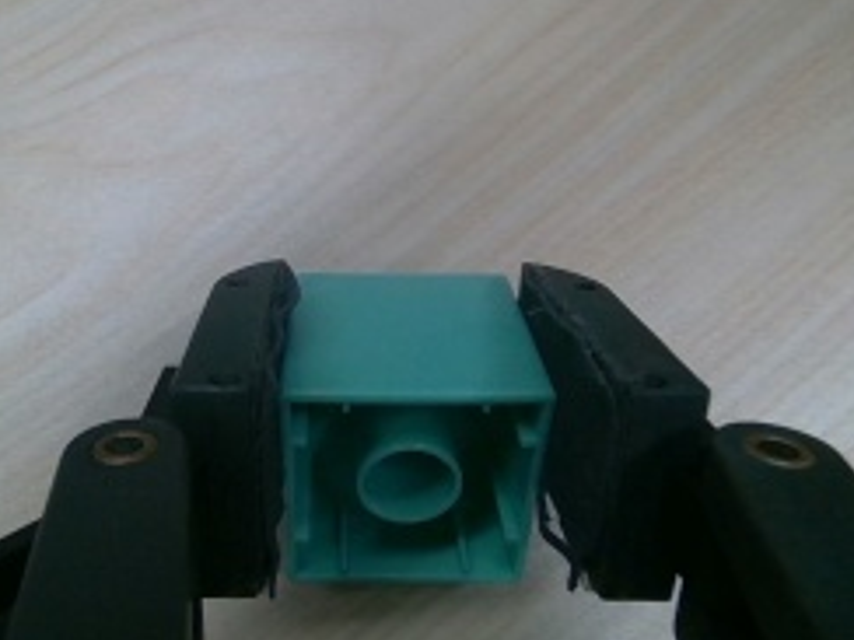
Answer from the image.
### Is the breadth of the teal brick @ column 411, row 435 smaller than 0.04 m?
yep

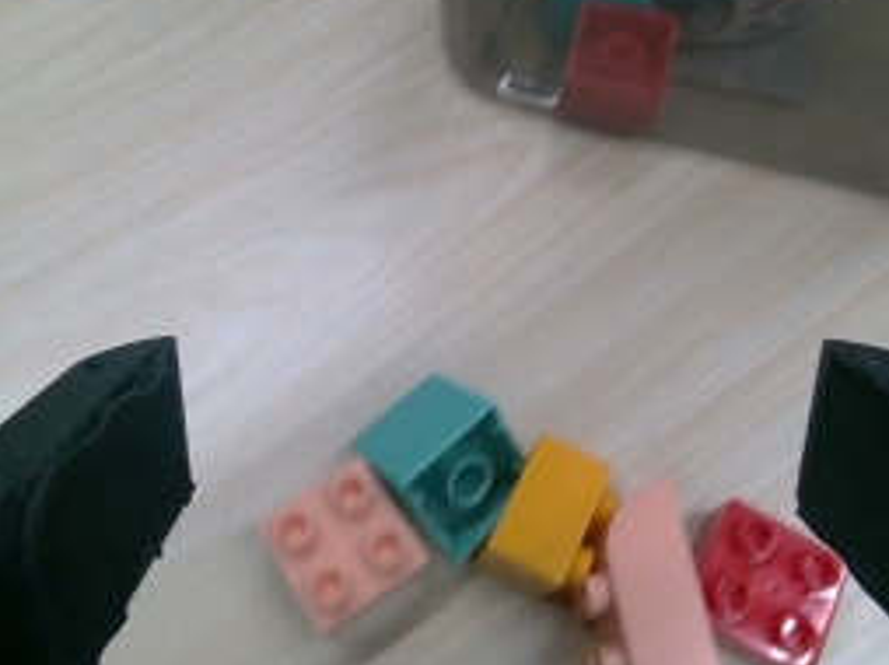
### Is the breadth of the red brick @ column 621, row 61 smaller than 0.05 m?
yep

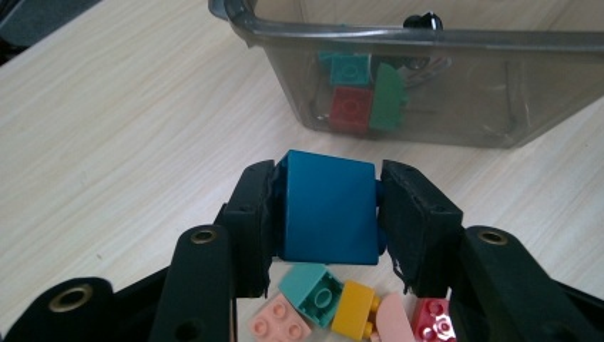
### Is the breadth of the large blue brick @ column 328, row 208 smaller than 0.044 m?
yep

